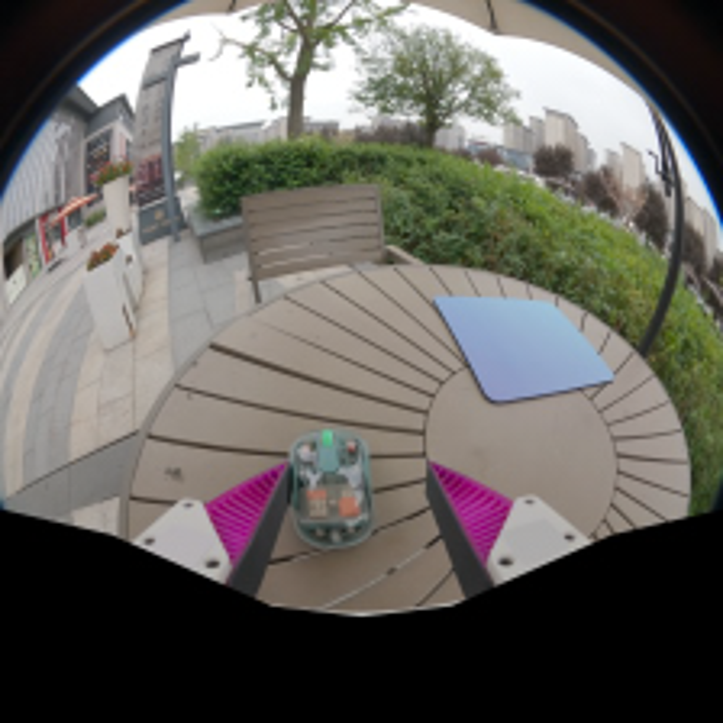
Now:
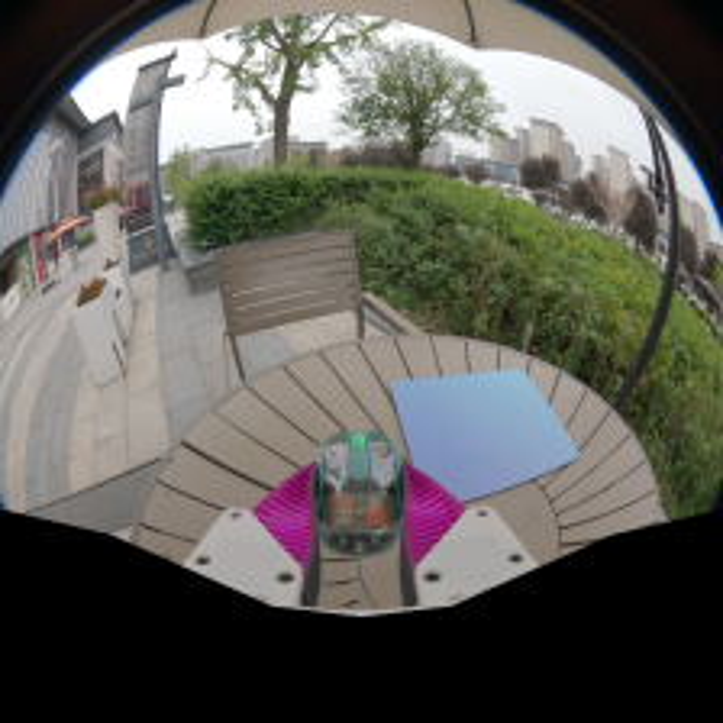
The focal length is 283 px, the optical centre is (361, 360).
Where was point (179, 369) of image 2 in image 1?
[190, 330]
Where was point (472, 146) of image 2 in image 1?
[486, 131]
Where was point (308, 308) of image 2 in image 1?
[332, 256]
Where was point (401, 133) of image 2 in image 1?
[416, 114]
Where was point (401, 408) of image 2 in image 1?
[447, 315]
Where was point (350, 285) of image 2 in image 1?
[375, 236]
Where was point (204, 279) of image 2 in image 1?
[218, 246]
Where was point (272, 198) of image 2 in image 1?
[288, 169]
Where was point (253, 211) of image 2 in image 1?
[268, 181]
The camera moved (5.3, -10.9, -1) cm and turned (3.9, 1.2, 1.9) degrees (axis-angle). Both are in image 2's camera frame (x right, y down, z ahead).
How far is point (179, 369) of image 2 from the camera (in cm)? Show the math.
Same point in image 1: (190, 330)
Lens distortion: too large to triangulate
Depth by eye: about 161.4 cm
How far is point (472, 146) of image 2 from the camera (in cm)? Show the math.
Same point in image 1: (486, 131)
Lens distortion: too large to triangulate
Depth by eye: about 415.2 cm
